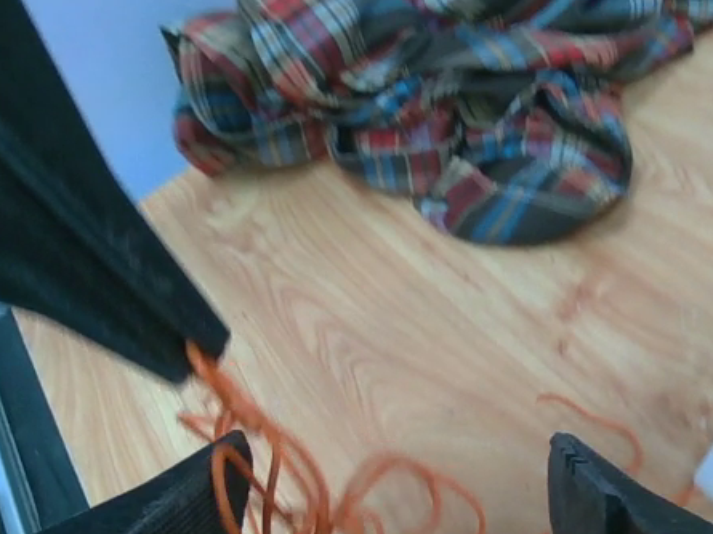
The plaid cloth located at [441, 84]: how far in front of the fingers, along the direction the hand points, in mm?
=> 314 mm
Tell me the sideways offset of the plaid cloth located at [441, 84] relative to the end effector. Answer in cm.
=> Right by 1.3 cm
